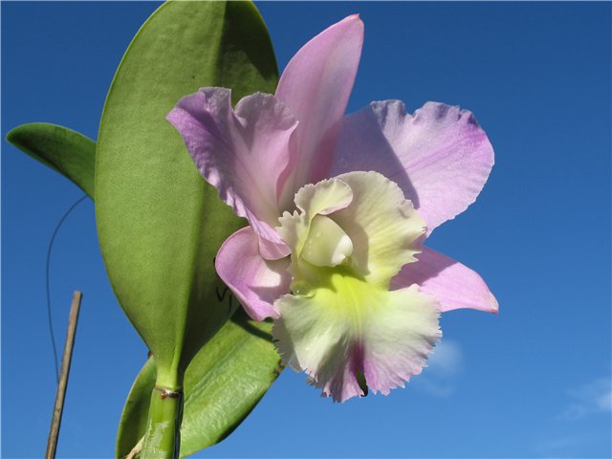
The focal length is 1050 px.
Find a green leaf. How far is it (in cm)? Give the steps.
Location: (58, 151)
Edges: (15, 127), (93, 171)
Size in the image = sqrt((93 - 15)**2 + (171 - 127)**2) = 90 px
Actual size ~ 3.7 cm
Distance from the camera = focal length * actual size / size in the image = 1050 * 3.7 / 90 = 43.2 cm
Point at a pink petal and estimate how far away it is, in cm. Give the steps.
Location: (320, 97)
Edges: (288, 207), (341, 20)
Size in the image = sqrt((341 - 288)**2 + (207 - 20)**2) = 194 px
Actual size ~ 7.4 cm
Distance from the camera = focal length * actual size / size in the image = 1050 * 7.4 / 194 = 40.1 cm
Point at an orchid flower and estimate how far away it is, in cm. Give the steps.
Location: (339, 213)
Edges: (288, 64), (403, 385)
Size in the image = sqrt((403 - 288)**2 + (385 - 64)**2) = 341 px
Actual size ~ 12.6 cm
Distance from the camera = focal length * actual size / size in the image = 1050 * 12.6 / 341 = 38.8 cm
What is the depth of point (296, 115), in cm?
39.1
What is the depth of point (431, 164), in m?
0.409
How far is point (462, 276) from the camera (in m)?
0.400
